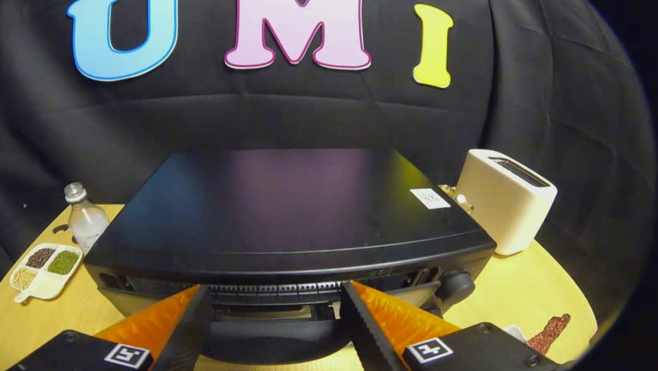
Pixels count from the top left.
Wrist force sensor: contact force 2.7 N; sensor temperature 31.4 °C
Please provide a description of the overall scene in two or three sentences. A gripper with two orange-padded fingers is positioned at the front of a large black appliance on a light wooden table. A clear bottle and a white divided dish holding small grains stand to the left, while a white toaster-like appliance stands to the right. Colourful letters are displayed on a dark cloth backdrop behind the table.
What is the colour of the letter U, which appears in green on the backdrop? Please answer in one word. Blue
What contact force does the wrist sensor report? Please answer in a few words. 2.7 N
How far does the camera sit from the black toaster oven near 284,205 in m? 0.205 metres, roughly.
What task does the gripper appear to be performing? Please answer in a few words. Manipulating the front of a black appliance
